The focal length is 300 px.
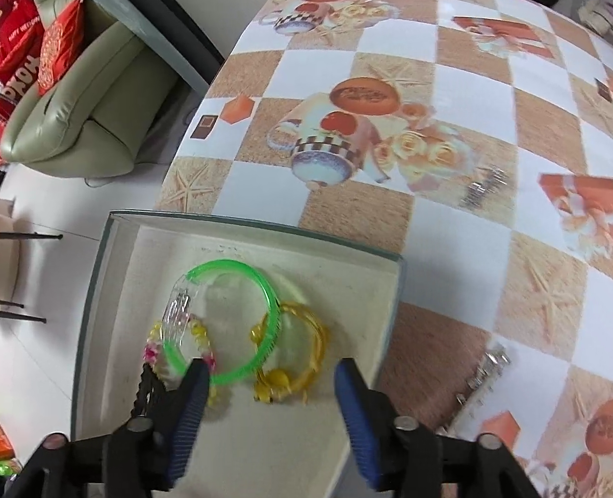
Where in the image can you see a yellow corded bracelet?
(299, 353)

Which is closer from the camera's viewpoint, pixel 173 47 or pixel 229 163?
pixel 229 163

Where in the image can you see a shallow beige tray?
[382, 329]

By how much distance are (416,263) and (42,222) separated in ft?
6.438

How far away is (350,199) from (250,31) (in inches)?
9.24

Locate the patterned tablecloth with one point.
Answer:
[451, 79]

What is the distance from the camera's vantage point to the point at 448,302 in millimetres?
157

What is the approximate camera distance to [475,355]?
5.70 inches

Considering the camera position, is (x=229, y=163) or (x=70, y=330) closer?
(x=229, y=163)

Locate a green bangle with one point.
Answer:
(230, 319)

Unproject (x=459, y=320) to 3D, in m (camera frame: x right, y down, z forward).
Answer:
(0.088, 0.037, 0.153)

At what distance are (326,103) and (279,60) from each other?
7.7cm

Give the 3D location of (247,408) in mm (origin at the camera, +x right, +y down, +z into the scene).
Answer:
(-35, 98, 165)

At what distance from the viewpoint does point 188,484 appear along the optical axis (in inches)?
6.25

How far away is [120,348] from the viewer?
20.5cm

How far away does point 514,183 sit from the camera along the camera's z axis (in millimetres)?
161

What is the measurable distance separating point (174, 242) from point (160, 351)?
8.2cm

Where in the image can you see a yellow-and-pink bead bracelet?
(201, 343)

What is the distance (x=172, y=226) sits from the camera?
0.669 feet

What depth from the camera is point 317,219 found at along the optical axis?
191 millimetres

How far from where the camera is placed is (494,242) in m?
0.157

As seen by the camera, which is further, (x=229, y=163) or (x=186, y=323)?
(x=229, y=163)
